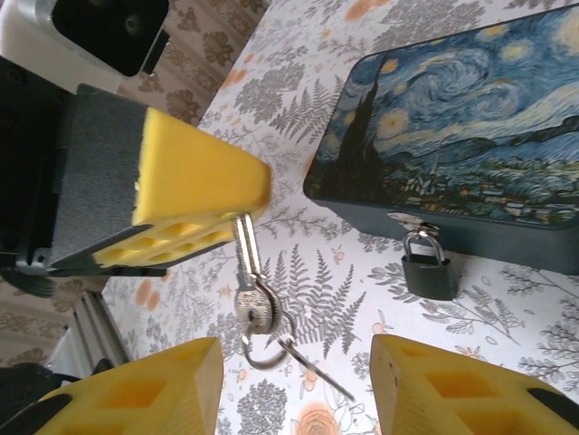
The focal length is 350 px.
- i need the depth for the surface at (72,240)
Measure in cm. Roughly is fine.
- 10 centimetres
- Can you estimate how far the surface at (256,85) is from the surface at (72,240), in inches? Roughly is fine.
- 20 inches
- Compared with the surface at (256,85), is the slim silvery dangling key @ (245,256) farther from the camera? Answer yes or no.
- no
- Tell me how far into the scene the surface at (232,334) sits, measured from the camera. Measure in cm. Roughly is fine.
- 36 centimetres
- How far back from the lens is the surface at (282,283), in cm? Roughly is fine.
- 34 centimetres
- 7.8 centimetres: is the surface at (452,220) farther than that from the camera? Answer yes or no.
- yes
